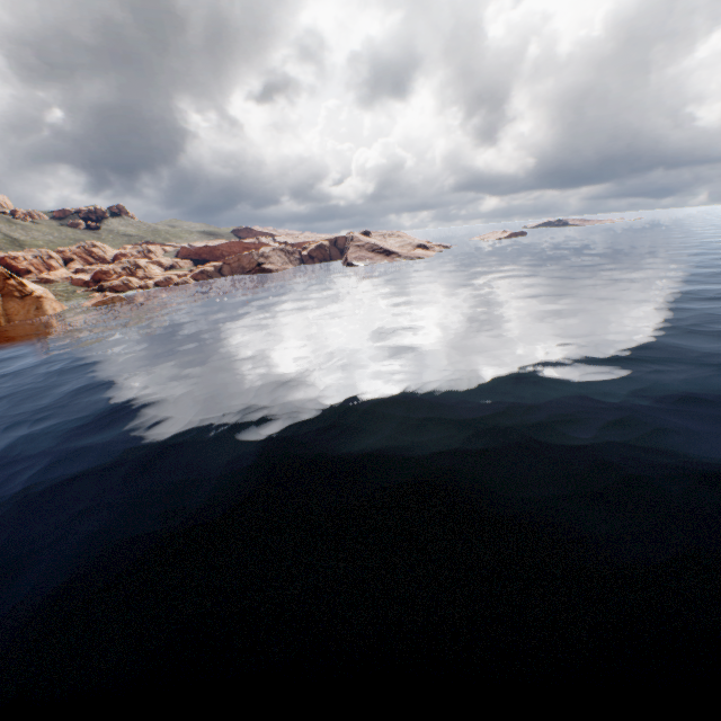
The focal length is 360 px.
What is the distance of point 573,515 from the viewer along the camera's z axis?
1591cm

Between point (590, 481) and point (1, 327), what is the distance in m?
103

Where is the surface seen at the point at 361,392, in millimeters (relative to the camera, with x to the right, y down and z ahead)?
(46, 2634, 29578)

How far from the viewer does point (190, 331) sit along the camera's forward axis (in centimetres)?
5522

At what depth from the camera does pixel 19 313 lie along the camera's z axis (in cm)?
7975

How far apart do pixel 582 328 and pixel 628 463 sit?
82.2 ft

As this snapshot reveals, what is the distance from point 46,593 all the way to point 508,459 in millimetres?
22009

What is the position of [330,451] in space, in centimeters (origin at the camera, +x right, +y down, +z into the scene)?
(-183, 557, 2214)

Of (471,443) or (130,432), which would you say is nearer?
(471,443)

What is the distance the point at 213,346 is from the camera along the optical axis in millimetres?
46375

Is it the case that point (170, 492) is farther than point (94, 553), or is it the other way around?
point (170, 492)

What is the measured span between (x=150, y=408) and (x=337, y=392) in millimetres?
15976

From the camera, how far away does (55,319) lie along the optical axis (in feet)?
255

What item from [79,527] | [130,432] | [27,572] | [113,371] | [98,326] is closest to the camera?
[27,572]

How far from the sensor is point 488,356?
34.4 meters

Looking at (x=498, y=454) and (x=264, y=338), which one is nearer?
(x=498, y=454)

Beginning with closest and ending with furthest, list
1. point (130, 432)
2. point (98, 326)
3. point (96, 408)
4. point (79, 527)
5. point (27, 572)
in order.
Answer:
point (27, 572) < point (79, 527) < point (130, 432) < point (96, 408) < point (98, 326)

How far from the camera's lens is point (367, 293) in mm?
71625

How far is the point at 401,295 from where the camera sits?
66375mm

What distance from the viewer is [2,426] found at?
29.9 metres

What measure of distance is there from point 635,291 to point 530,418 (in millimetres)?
43743

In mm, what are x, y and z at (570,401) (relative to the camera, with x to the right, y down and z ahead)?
(14616, 2860, 25078)

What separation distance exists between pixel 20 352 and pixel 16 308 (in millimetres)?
37061
